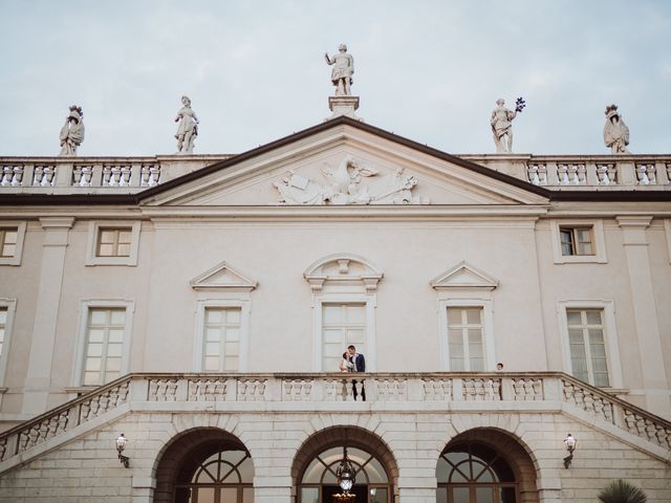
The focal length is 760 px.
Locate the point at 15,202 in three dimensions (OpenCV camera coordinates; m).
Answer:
(-9.70, -1.48, 23.05)

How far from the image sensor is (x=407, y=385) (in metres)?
18.7

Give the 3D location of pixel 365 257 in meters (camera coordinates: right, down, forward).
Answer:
(0.88, 0.17, 22.31)

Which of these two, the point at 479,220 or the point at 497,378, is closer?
the point at 497,378

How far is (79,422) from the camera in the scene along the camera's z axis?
60.2 ft

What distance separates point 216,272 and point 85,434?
19.7 ft

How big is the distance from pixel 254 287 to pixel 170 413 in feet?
15.6

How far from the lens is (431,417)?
18.5 metres

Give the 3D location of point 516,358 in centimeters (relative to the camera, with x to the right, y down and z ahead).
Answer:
(503, 299, 2119)

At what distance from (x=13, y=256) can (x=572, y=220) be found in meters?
16.9

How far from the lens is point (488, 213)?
22688 mm

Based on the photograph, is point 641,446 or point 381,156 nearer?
point 641,446

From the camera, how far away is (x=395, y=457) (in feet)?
59.8

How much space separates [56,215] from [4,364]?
462 cm

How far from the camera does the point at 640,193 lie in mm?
22797

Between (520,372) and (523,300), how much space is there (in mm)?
3616

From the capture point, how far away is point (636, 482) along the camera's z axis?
58.0ft

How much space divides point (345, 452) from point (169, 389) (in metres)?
5.02

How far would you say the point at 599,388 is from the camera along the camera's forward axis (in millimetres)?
20250

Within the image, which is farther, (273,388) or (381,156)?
(381,156)

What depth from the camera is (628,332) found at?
21.6 meters
